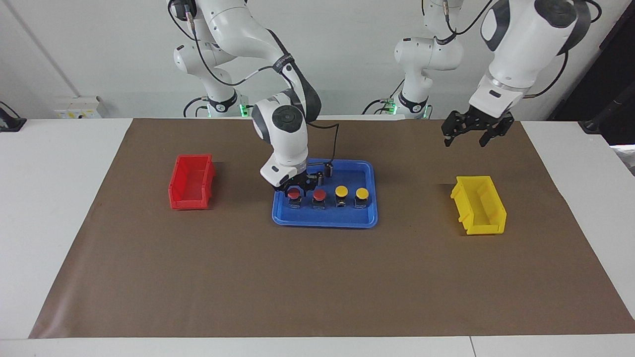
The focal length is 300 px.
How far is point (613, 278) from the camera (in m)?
0.892
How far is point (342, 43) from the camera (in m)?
1.656
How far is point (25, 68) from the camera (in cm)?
168.2
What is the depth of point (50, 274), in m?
0.858
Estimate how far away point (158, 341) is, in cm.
76.9
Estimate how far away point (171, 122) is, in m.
1.212
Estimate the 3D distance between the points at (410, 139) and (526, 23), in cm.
68.4
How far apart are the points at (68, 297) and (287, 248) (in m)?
0.604
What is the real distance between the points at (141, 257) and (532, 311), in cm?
111.1
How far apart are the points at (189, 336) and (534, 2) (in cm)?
101.0
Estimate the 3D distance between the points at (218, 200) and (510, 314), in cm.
92.0
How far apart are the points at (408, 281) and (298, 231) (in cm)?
35.1
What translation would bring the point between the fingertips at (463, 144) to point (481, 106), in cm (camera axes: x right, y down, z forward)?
-5.4, -5.1, -18.6
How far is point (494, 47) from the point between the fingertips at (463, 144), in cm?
25.0
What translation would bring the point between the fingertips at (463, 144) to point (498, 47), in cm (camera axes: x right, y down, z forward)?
-2.5, -16.3, -19.3
